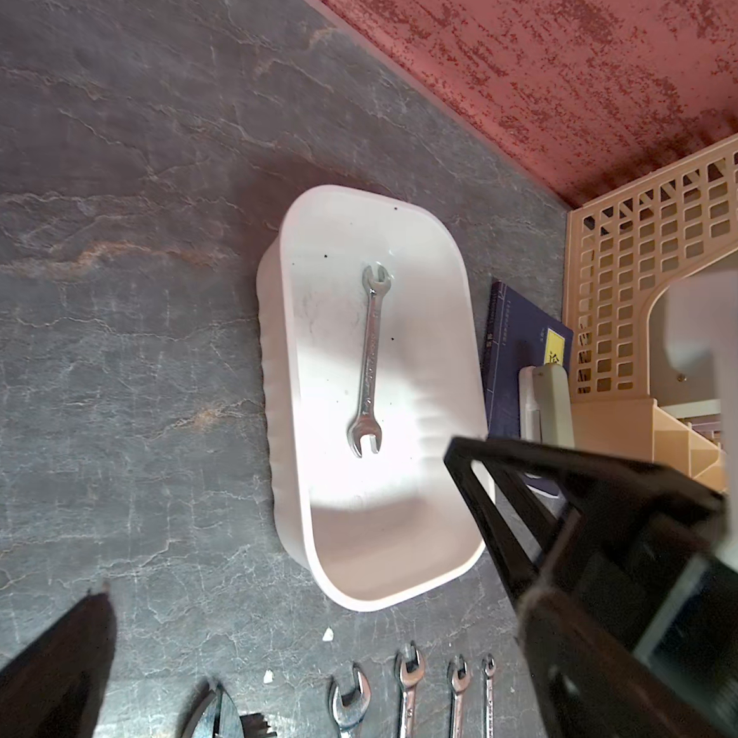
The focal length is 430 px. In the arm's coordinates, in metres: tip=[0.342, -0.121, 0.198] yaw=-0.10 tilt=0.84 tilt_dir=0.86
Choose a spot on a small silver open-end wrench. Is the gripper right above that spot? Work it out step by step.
Small silver open-end wrench: at (377, 282)
Where the gripper would land: (144, 517)
Error right in the picture: about 0.171 m
Error up in the picture: about 0.169 m
Picture right, in the arm's axes = (cos(yaw), sin(yaw)) = (cos(-0.10), sin(-0.10)) = (0.995, -0.100)
Picture up, in the arm's axes = (-sin(yaw), cos(yaw)) = (0.100, 0.995)
Move = error right * picture right + error up * picture up = 0.171 * (0.995, -0.100) + 0.169 * (0.100, 0.995) = (0.187, 0.151) m
Target = tip + move = (0.342, -0.121) + (0.187, 0.151) = (0.529, 0.030) m
Length of the move = sqrt(0.187^2 + 0.151^2) = 0.240 m
Lined up (within 0.02 m)? 0.240 >= 0.02, so no
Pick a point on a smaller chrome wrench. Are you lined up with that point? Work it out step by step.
Smaller chrome wrench: at (347, 704)
Where the gripper would land: (144, 517)
Error right in the picture: about 0.146 m
Error up in the picture: about -0.130 m
Picture right, in the arm's axes = (cos(yaw), sin(yaw)) = (cos(-0.10), sin(-0.10)) = (0.995, -0.100)
Picture up, in the arm's axes = (-sin(yaw), cos(yaw)) = (0.100, 0.995)
Move = error right * picture right + error up * picture up = 0.146 * (0.995, -0.100) + (-0.130) * (0.100, 0.995) = (0.132, -0.144) m
Target = tip + move = (0.342, -0.121) + (0.132, -0.144) = (0.474, -0.265) m
Length of the move = sqrt(0.132^2 + (-0.144)^2) = 0.195 m
Lined up (within 0.02 m)? 0.195 >= 0.02, so no
